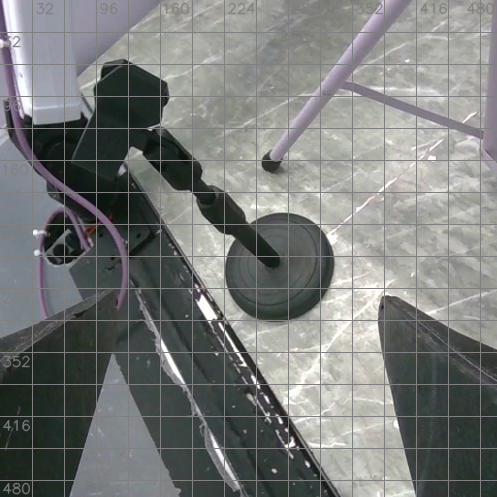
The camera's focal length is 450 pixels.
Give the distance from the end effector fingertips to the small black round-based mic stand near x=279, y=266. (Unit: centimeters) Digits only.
28.4
